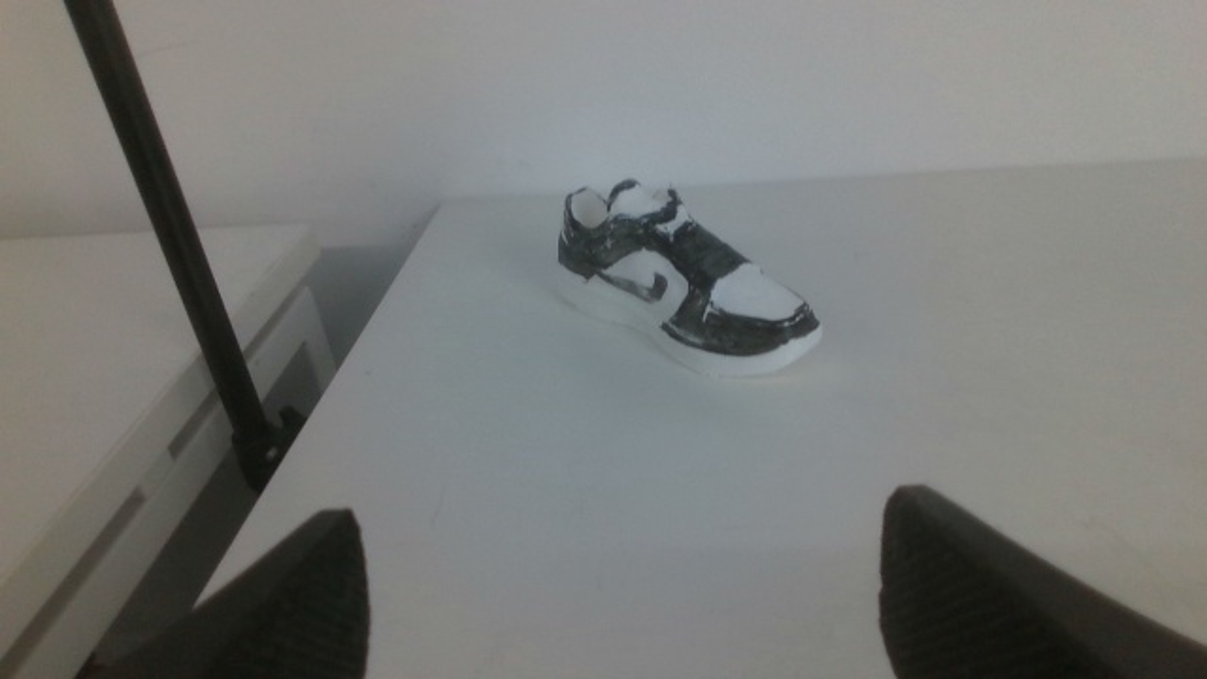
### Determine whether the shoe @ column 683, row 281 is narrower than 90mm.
Yes

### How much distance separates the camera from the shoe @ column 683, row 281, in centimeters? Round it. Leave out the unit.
42

